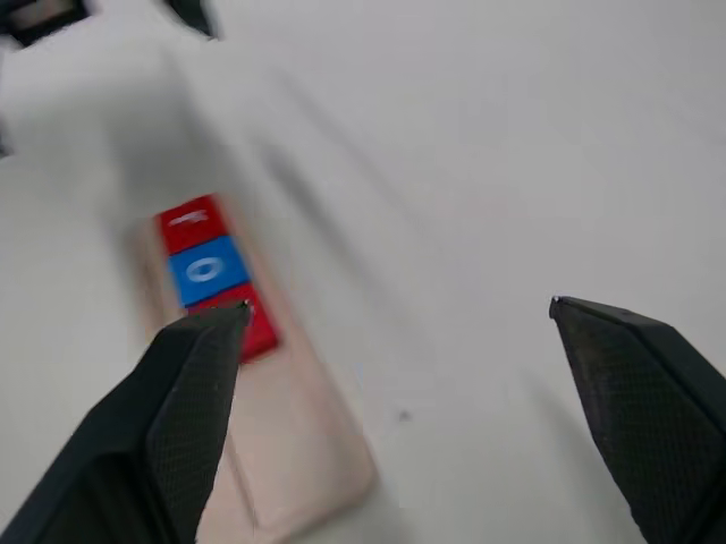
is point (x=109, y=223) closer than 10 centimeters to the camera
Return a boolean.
false

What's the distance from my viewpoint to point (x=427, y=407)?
15.6 centimeters

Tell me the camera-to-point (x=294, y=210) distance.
22.1 centimeters

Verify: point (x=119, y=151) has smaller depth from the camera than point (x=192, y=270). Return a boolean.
false

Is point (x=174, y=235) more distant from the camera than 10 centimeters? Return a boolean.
true

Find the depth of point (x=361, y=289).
19.0 centimeters

